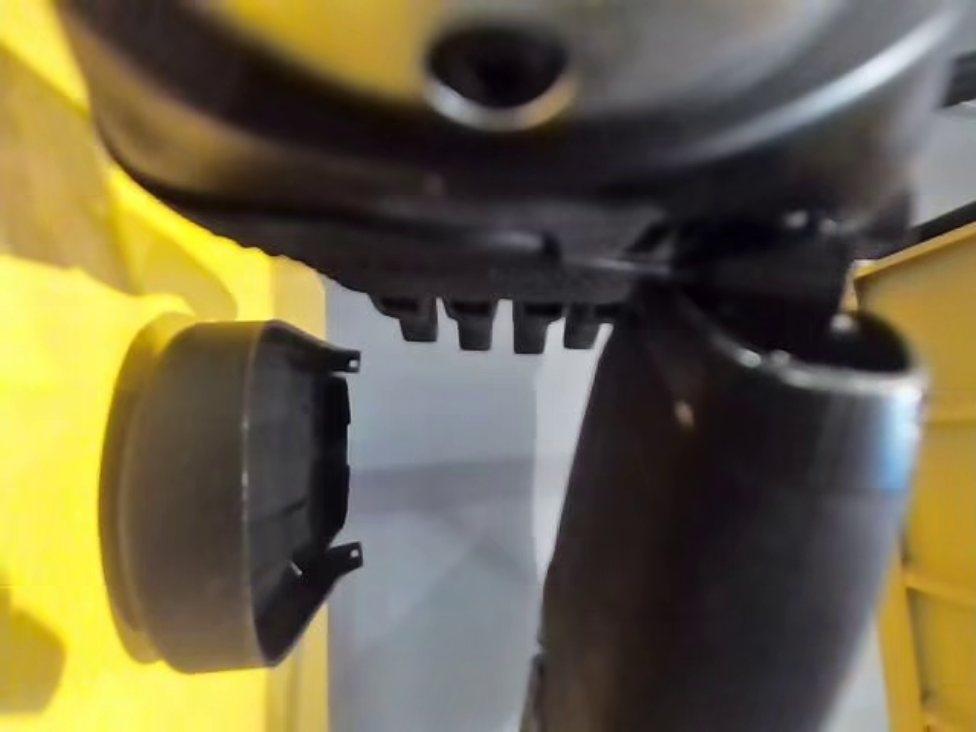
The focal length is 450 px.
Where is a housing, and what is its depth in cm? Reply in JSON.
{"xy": [229, 496], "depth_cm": 14.5}
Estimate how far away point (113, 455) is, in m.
0.146
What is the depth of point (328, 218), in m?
0.050
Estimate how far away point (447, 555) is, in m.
0.804
